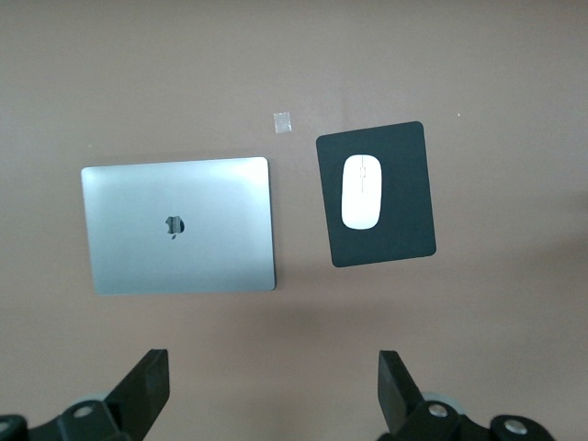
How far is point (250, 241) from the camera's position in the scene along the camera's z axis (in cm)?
56.2

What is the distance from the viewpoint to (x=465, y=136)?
1.745 ft

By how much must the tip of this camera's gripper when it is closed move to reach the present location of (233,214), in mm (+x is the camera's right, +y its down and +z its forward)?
(-88, -78, 394)

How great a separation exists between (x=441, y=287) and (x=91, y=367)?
60.8 centimetres

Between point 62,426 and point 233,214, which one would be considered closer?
point 62,426

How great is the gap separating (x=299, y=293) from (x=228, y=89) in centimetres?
34.0

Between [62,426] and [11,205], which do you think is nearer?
[62,426]

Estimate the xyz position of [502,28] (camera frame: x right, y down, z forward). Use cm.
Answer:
(29.8, -28.4, 51.2)

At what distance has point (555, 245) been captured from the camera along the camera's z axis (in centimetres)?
54.0

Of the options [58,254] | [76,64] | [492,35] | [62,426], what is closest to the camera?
[62,426]

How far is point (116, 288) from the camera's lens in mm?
590

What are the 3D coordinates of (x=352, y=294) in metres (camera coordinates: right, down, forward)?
(0.089, 0.112, 0.570)

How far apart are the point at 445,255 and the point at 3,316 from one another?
0.755 m

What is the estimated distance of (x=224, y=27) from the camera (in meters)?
0.538

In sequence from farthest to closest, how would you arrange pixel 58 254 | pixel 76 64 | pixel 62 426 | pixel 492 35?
pixel 58 254
pixel 76 64
pixel 492 35
pixel 62 426

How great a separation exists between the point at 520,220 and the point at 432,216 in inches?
5.24

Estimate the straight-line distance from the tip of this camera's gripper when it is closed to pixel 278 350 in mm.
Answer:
449

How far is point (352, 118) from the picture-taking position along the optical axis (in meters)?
0.541

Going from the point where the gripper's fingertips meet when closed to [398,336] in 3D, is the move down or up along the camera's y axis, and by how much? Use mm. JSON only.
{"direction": "down", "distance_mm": 119}

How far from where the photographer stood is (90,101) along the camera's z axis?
0.565 metres

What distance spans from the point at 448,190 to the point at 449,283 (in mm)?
145

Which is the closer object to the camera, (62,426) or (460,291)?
(62,426)

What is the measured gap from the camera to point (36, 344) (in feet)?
2.030

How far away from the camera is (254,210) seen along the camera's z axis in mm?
556

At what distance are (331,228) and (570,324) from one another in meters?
0.402

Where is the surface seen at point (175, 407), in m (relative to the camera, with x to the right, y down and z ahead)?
(-0.211, 0.317, 0.613)

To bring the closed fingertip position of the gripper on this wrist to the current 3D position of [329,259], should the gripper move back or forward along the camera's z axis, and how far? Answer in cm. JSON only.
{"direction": "forward", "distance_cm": 40.2}
